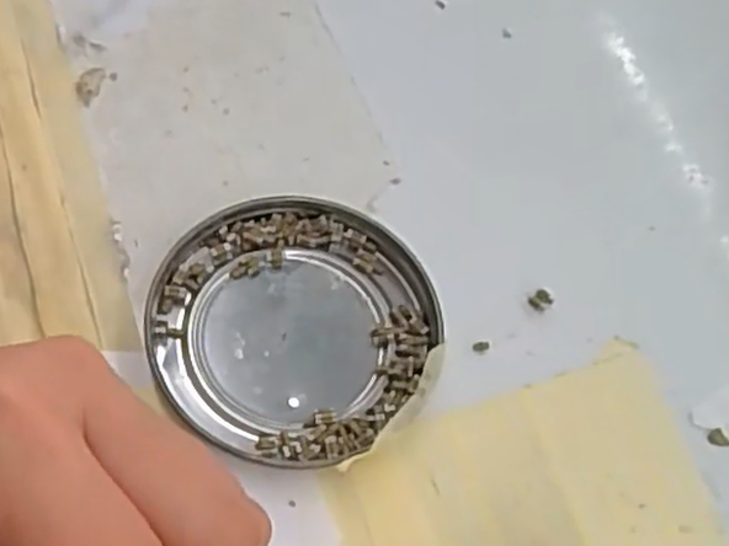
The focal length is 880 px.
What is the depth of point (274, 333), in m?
0.243
